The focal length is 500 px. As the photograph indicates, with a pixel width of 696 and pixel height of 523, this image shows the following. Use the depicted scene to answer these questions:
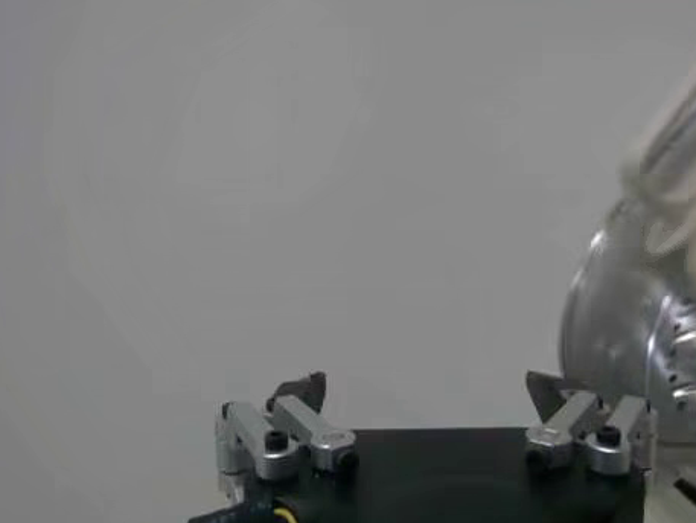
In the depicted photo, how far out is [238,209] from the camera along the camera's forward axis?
0.622 meters

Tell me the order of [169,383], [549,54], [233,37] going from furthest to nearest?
1. [169,383]
2. [233,37]
3. [549,54]

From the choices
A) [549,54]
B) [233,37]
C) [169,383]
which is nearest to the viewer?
[549,54]

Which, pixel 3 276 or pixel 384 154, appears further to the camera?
pixel 3 276

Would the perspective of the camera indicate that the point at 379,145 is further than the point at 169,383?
No

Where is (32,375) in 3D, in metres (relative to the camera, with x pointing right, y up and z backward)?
(-0.400, -0.146, -0.679)

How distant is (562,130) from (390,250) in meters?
0.248

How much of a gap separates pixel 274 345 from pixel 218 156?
9.43 inches

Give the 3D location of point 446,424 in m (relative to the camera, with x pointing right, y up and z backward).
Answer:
(0.127, -0.207, -0.626)

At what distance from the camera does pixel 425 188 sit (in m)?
0.593

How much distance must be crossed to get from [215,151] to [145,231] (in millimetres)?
131

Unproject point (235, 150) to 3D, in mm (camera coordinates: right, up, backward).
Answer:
(-133, 133, -615)

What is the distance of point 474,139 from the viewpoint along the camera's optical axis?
578mm

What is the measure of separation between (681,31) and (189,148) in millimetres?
591

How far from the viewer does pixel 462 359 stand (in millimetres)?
614

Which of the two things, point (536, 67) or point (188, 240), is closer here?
point (536, 67)

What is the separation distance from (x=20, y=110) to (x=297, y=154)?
34.1 centimetres

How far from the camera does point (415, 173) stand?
59.2 cm

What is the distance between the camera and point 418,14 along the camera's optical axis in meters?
0.567

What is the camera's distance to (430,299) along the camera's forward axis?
1.997ft

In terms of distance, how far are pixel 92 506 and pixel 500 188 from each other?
67.0 centimetres

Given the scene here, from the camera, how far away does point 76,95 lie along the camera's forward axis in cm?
63.4

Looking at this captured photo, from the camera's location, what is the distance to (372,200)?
1.974 feet
